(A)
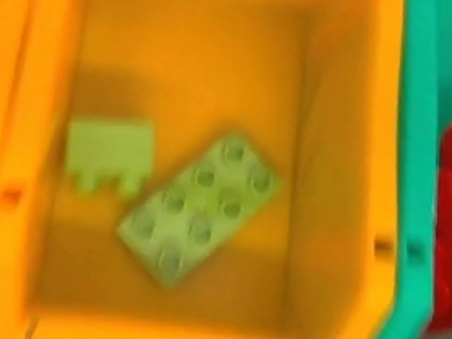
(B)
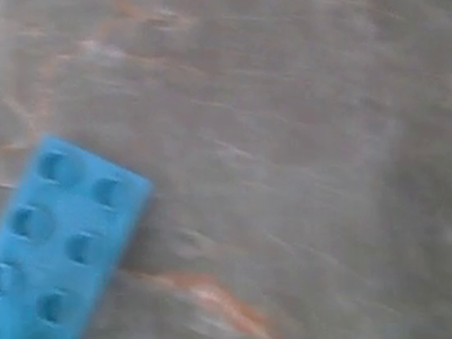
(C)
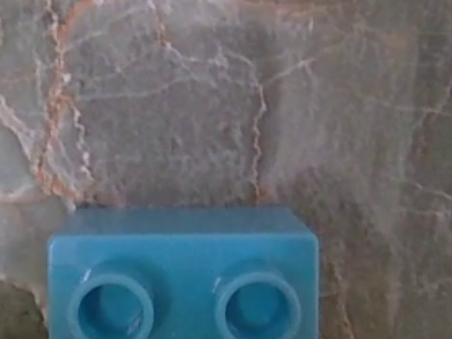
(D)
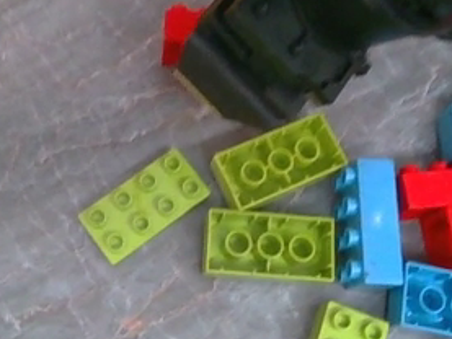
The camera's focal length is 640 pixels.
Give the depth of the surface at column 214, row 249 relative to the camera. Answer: Approx. 0.329 m
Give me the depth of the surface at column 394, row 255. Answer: Approx. 0.322 m
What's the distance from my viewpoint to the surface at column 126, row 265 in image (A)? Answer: Approx. 0.257 m
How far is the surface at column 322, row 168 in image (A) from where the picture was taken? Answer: Approx. 0.247 m
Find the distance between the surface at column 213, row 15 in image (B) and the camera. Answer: Approx. 0.201 m
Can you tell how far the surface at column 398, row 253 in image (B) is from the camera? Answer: Approx. 0.196 m
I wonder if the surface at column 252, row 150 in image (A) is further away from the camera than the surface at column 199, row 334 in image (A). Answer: Yes
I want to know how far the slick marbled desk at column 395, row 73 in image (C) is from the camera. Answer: Approx. 0.094 m
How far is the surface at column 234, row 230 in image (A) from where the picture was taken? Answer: Approx. 0.269 m
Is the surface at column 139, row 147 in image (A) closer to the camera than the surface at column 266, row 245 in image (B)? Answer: No
